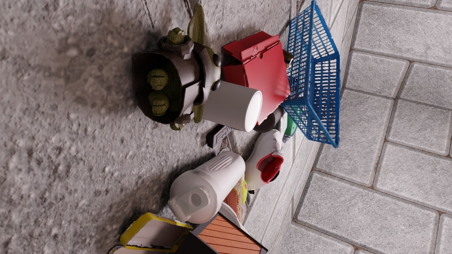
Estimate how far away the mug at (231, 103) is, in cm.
61.0
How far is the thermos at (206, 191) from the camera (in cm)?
64.0
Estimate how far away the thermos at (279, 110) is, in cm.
91.6
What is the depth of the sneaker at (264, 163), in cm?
95.3
